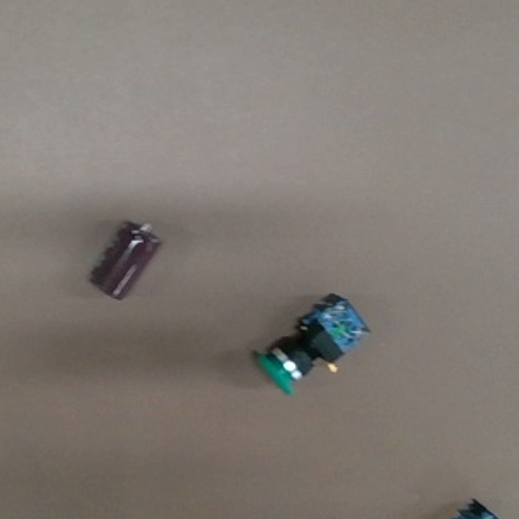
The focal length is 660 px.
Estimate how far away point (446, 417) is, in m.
0.528
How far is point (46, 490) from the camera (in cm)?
51.8
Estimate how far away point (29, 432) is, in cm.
50.7
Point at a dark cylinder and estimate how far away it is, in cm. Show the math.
Location: (125, 258)
Edges: (102, 293), (148, 224)
Apparent span = √((148 − 102)² + (293 − 224)²) = 83 px
Physical span ≈ 5.7 cm
Distance = focal length × physical span ÷ apparent span = 660 × 5.7 ÷ 83 = 45.3 cm
